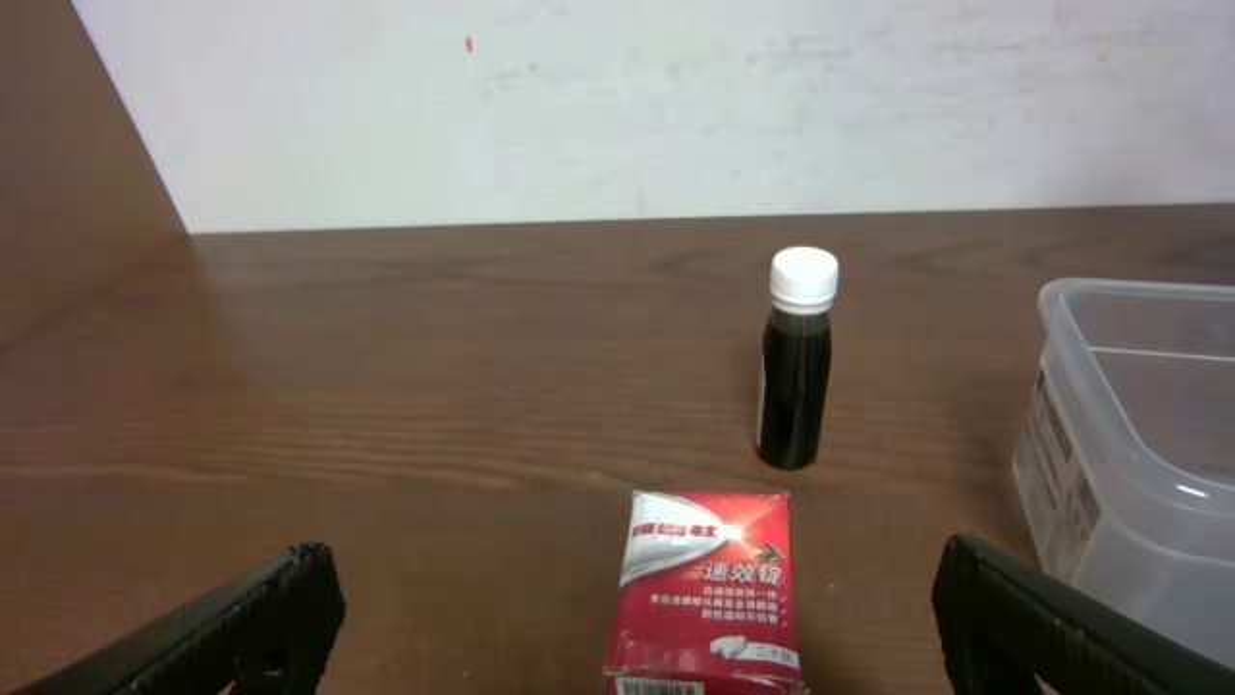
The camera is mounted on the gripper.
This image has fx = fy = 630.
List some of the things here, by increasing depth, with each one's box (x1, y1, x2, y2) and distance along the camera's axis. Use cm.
1. clear plastic container: [1013, 280, 1235, 666], 19.4 cm
2. red medicine box: [604, 492, 807, 695], 23.7 cm
3. black bottle: [756, 247, 839, 469], 27.9 cm

